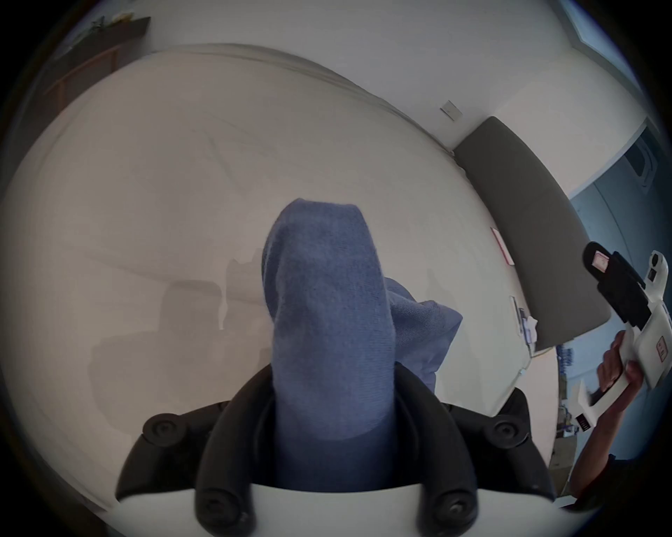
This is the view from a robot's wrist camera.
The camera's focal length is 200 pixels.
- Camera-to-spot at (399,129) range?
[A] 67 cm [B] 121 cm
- A
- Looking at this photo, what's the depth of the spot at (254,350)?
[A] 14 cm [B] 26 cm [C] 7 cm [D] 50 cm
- A
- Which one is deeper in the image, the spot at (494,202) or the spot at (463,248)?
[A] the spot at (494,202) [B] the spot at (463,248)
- A
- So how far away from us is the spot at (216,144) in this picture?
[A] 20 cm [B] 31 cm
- A
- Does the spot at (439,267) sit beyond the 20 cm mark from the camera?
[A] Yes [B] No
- A
